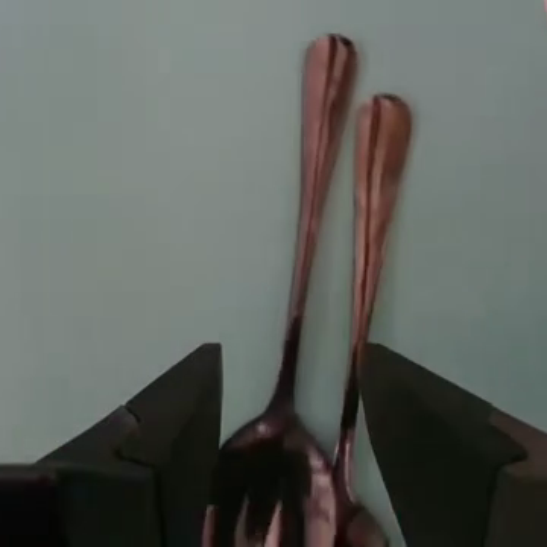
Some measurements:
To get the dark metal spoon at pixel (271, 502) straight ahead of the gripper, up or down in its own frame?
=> Down.
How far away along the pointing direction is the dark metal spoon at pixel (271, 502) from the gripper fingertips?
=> 1.8 centimetres.
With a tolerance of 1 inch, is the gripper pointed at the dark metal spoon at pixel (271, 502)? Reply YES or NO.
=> NO.
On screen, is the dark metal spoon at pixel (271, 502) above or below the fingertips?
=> Below.
